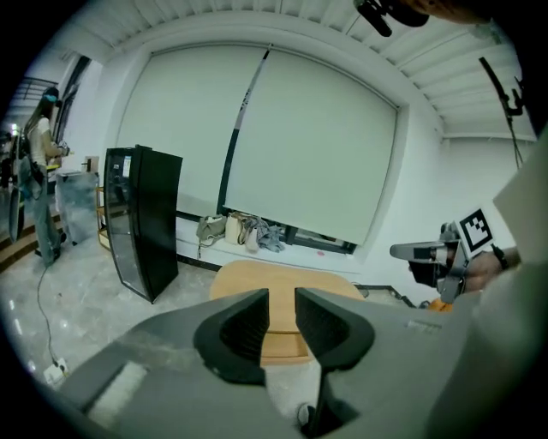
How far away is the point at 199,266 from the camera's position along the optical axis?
1.194 m

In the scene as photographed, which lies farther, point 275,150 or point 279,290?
point 275,150

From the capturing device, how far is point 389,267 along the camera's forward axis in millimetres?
1378

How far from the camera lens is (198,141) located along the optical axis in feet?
3.336

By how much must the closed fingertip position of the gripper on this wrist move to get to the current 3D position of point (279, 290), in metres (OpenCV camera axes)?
(0.006, 0.330, 0.574)

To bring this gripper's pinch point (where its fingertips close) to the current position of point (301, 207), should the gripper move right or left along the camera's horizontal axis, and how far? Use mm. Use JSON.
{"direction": "right", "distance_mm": 248}

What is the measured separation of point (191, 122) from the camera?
37.12 inches

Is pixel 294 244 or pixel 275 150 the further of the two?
pixel 294 244

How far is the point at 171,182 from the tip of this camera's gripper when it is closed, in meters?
0.986

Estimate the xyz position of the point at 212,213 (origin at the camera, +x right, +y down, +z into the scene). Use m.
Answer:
(-0.665, -0.090, 1.258)

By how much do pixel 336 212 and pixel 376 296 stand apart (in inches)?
56.35

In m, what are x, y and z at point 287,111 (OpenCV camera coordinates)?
(0.098, -1.066, 1.019)

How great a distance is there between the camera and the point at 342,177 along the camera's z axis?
1217 mm

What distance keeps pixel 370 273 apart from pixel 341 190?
44.25 inches

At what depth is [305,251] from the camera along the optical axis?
1.403 meters

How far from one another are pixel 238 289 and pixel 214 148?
1.202m

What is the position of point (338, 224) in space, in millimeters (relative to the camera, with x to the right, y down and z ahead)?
(689, 18, 1367)

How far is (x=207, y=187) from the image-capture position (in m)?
1.166

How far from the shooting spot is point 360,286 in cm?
145.4

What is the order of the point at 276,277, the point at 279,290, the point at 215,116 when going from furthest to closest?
1. the point at 215,116
2. the point at 276,277
3. the point at 279,290

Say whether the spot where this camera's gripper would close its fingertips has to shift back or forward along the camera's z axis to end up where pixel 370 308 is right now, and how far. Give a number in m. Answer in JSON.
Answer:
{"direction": "back", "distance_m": 0.055}

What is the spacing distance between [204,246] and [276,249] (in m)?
0.669

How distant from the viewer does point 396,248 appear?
188 mm

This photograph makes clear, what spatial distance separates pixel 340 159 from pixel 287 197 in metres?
0.681

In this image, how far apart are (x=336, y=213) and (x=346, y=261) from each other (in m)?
0.616

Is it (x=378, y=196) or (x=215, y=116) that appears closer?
(x=215, y=116)

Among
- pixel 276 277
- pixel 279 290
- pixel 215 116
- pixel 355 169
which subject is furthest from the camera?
pixel 355 169
